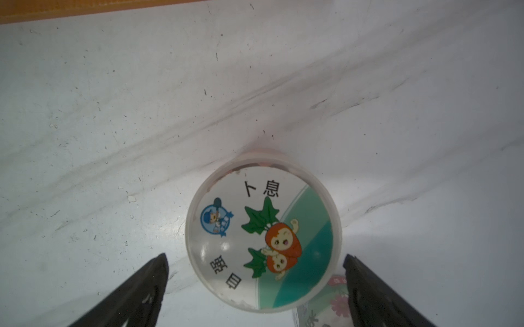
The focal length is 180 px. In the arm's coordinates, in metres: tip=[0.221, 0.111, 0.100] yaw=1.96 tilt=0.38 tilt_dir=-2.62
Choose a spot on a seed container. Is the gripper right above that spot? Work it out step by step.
Seed container: pixel (264, 235)
Spot straight below the gripper: (255, 265)
Offset right in the picture ≈ 0.004 m
Offset up in the picture ≈ 0.016 m
Picture right, in the arm's axes = (cos(yaw), sin(yaw)) = (cos(1.96), sin(1.96)) = (-0.379, 0.925)
Picture up, in the arm's axes = (-sin(yaw), cos(yaw)) = (-0.925, -0.379)
Move = offset right · picture right + offset up · picture up = 0.004 · (-0.379, 0.925) + 0.016 · (-0.925, -0.379) = (-0.016, -0.002) m
Goal = tip + move = (0.221, 0.111) + (-0.016, -0.002) = (0.205, 0.109) m
Distance to move = √((-0.016)² + (-0.002)²) = 0.016 m
Lined up (within 0.02 m)? 0.016 < 0.02, so yes
